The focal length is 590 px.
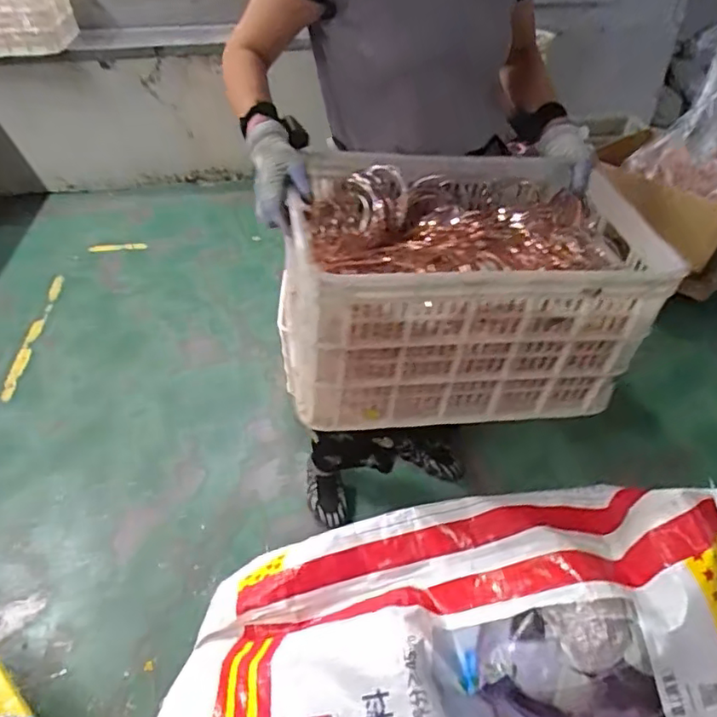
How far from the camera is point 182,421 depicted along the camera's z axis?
1.820 m

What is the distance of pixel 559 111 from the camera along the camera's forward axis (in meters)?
1.026

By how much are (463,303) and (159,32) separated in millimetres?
2035

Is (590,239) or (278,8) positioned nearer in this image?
(278,8)

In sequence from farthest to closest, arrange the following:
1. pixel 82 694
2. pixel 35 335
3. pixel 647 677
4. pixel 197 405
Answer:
1. pixel 35 335
2. pixel 197 405
3. pixel 82 694
4. pixel 647 677

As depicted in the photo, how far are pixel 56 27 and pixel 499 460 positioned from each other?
2056 mm

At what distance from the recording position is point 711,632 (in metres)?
0.661

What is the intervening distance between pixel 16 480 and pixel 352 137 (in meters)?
1.356

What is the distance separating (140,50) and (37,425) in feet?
4.569

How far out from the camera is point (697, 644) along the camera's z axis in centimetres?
66.9

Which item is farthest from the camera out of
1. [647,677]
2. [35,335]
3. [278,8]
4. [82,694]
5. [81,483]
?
[35,335]

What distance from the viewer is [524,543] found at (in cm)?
83.3

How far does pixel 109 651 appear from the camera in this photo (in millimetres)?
1320

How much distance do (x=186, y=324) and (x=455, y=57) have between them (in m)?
1.478

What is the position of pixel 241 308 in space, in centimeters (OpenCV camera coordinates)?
(-42.2, -18.0, 212.8)

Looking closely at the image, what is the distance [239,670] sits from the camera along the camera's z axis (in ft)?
2.849

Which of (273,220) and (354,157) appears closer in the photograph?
(273,220)

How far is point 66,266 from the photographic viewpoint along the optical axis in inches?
88.70

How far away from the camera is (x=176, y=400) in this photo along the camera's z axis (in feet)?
6.194

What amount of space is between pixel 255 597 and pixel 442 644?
317 millimetres

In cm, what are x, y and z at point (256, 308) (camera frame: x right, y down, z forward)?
(-36.9, -18.1, 214.2)

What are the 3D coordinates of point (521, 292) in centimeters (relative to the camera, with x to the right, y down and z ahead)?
(20.8, -8.4, 75.4)

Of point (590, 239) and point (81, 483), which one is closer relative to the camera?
point (590, 239)
